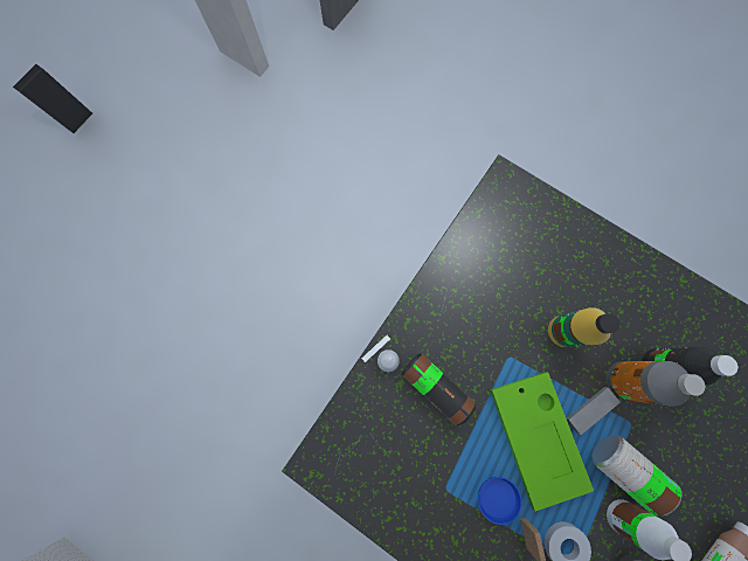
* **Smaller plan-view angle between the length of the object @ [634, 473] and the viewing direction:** 48 degrees
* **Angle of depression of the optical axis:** 78 degrees
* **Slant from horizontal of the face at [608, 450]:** 89 degrees
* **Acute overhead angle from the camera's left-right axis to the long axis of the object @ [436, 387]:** 43 degrees
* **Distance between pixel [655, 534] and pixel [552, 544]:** 0.15 metres
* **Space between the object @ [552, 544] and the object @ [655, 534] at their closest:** 0.05 metres
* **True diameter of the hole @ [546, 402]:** 0.03 metres
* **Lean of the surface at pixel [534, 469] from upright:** 90 degrees
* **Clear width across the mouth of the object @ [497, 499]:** 0.07 metres
